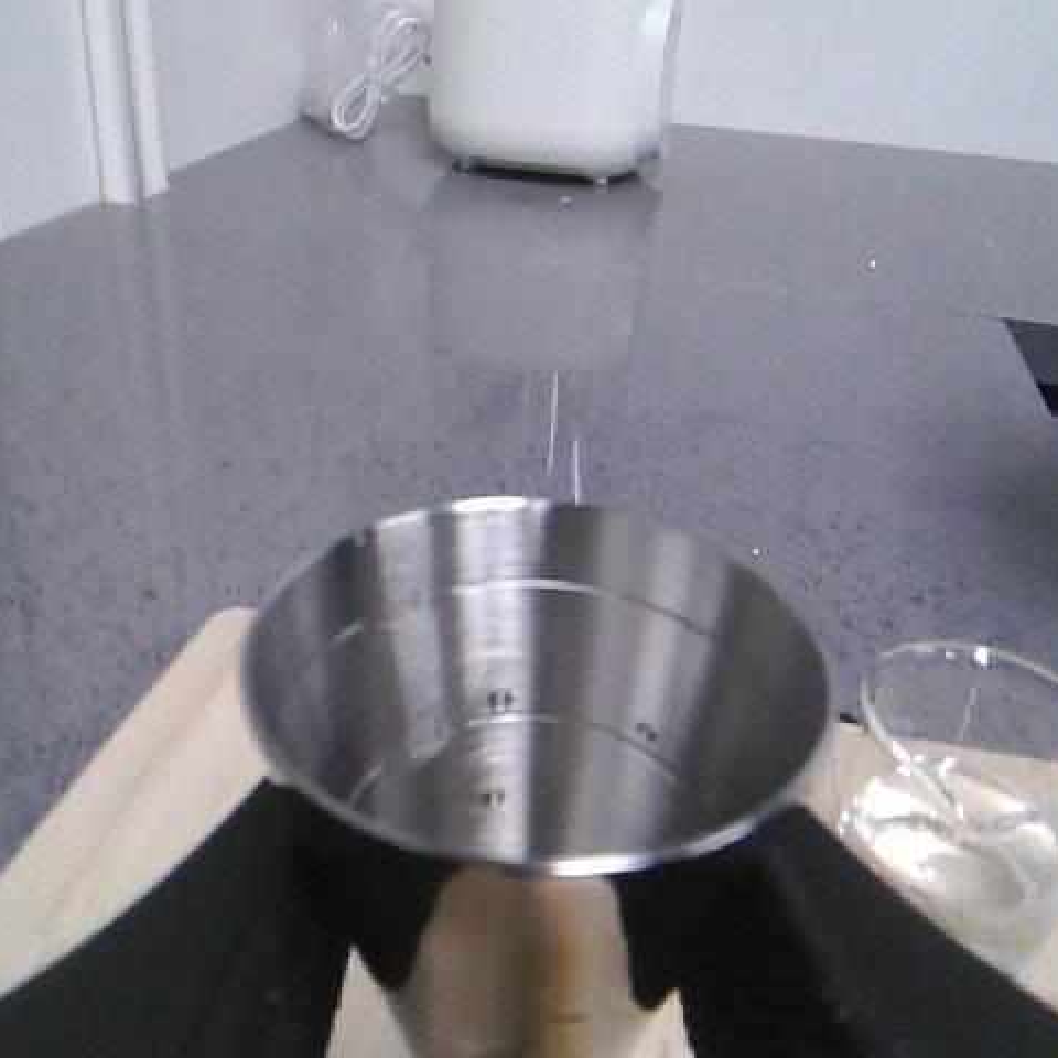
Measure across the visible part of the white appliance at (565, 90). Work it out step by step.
Actual size ≈ 20.9 cm
Edges: (430, 90), (671, 90)
Size in pixels = 671 − 430 = 241 px
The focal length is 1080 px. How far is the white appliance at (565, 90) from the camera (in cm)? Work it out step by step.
Distance from the camera = focal length × actual size / size in pixels = 1080 × 20.9 / 241 = 93.7 cm
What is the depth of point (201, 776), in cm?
26.9
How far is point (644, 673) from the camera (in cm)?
10.6
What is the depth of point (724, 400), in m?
0.557
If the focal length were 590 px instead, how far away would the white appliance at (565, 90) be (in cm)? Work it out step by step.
Distance from the camera = focal length × actual size / size in pixels = 590 × 20.9 / 241 = 51.2 cm
